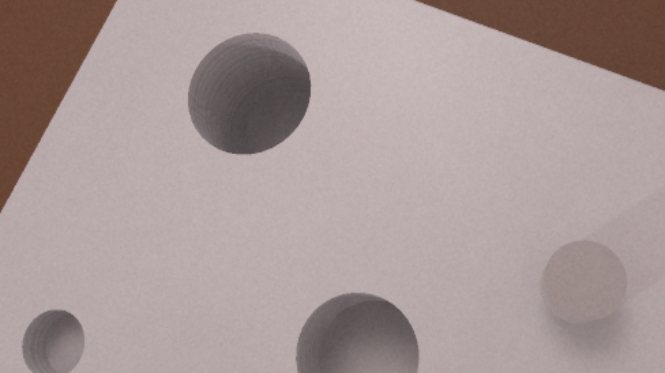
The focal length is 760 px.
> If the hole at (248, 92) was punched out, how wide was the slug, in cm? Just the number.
3
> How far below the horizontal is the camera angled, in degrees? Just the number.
73
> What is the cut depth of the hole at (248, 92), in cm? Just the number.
4
